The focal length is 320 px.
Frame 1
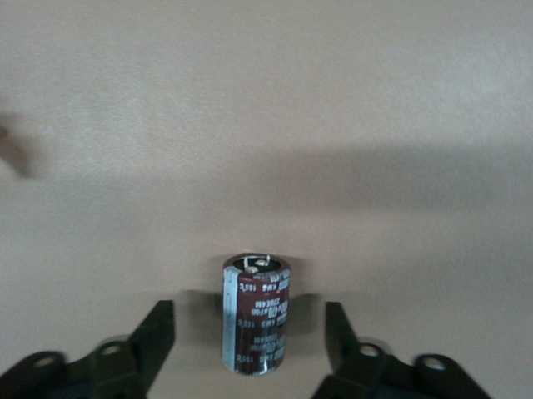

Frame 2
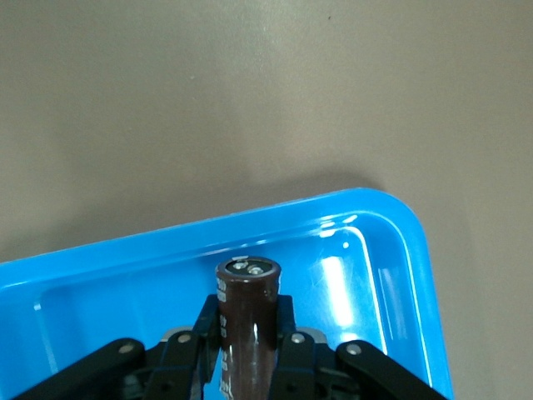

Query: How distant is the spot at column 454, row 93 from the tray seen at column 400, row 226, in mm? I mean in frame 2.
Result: 95 millimetres
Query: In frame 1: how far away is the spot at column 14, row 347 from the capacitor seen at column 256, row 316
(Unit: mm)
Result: 143 millimetres
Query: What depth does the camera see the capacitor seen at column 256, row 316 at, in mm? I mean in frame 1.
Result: 134 millimetres
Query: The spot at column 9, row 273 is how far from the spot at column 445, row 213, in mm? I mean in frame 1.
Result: 222 millimetres
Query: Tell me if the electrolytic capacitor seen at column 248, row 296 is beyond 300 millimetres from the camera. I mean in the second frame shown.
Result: no
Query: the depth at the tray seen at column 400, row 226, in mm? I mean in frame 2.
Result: 170 millimetres
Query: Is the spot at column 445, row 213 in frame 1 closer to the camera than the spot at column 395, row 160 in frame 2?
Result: yes
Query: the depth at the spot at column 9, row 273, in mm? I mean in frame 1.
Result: 167 millimetres
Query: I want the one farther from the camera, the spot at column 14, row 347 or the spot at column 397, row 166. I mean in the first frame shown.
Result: the spot at column 14, row 347
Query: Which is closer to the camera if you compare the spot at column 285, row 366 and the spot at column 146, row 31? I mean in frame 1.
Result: the spot at column 146, row 31
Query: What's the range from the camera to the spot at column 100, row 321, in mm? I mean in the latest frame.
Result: 207 millimetres
